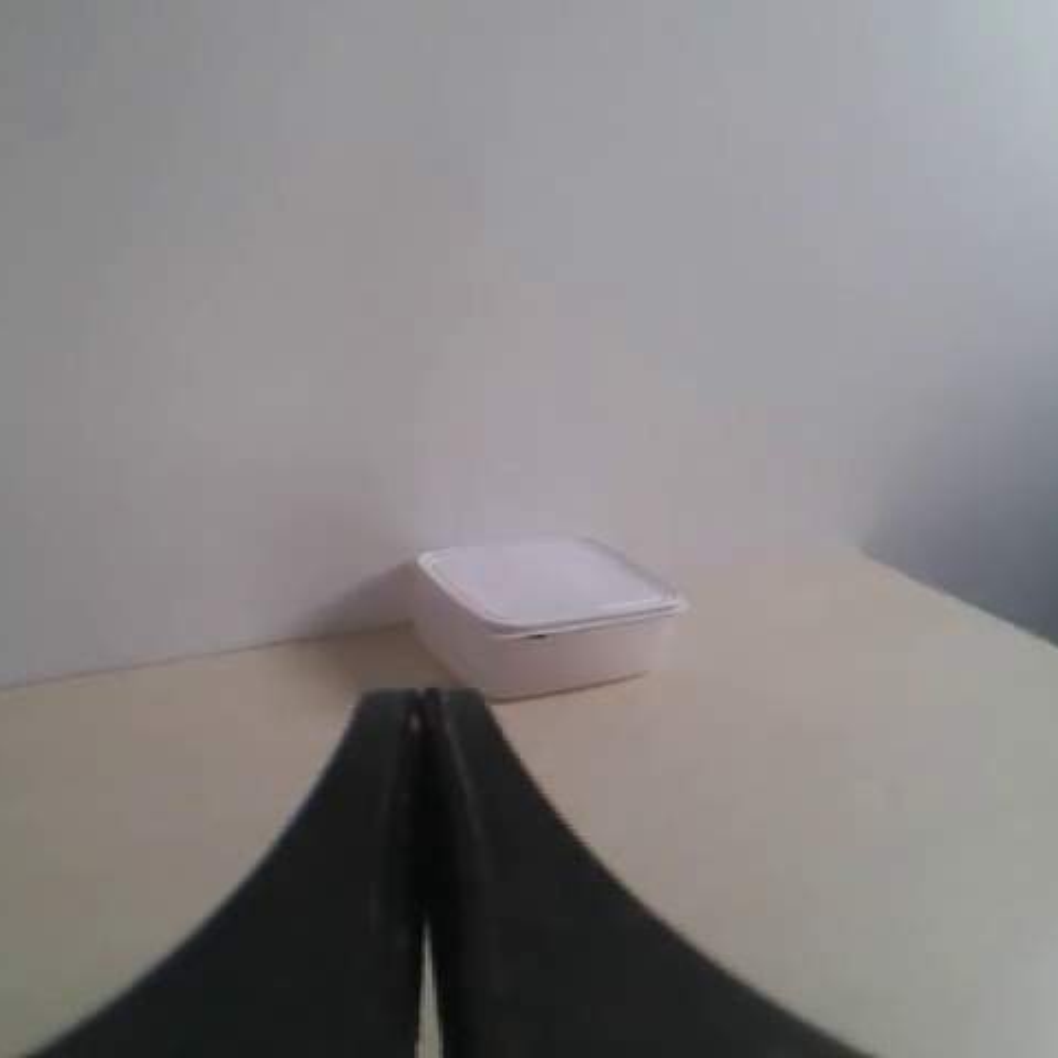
(1) How much distance separates the camera from the white container (millimeters)? Roughly is fine.
Solution: 761
